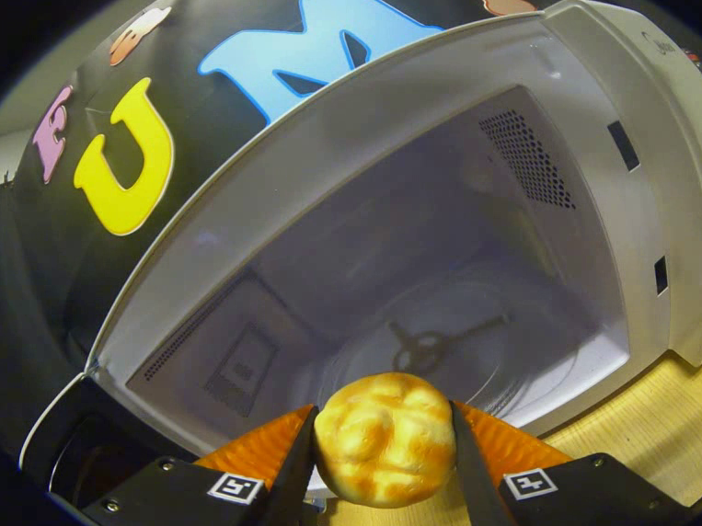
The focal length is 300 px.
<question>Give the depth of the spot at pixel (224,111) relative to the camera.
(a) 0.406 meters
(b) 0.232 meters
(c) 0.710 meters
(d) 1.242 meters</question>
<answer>a</answer>
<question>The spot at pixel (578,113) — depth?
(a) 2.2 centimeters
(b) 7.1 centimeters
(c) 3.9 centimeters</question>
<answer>b</answer>
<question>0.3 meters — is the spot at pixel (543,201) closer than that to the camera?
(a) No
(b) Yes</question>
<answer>b</answer>
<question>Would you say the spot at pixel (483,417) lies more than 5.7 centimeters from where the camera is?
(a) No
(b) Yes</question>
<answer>b</answer>
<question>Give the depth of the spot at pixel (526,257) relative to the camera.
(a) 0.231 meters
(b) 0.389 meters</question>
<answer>a</answer>
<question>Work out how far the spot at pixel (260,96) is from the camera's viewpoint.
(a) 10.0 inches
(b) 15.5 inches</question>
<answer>b</answer>
